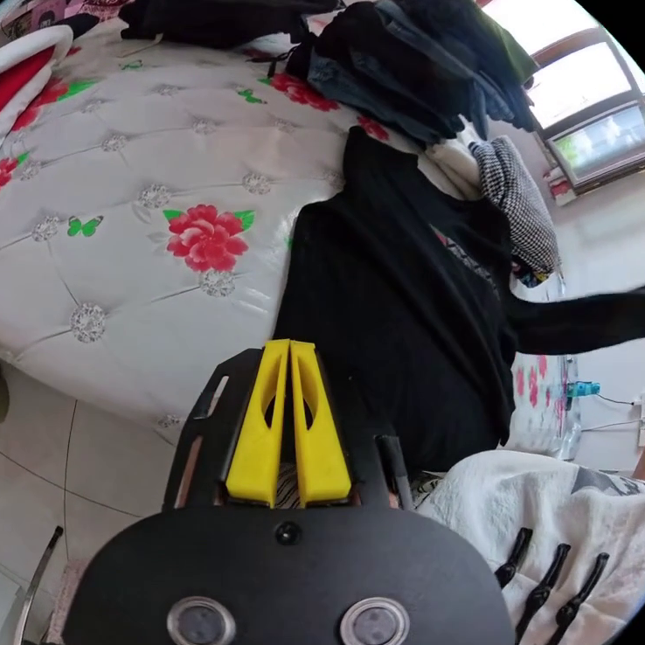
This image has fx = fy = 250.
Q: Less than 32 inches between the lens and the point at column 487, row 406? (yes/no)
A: Yes
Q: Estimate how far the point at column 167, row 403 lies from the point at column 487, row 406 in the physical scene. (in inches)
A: Roughly 19.3 inches
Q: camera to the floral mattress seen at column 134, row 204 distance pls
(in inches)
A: Roughly 7.3 inches
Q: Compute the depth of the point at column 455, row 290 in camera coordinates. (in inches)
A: Roughly 14.6 inches
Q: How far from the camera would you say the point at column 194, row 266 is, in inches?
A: Roughly 8.1 inches
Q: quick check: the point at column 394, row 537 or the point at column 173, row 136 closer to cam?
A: The point at column 394, row 537
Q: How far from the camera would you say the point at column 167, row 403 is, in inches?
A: Roughly 6.8 inches
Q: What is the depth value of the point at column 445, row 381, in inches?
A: Roughly 12.8 inches
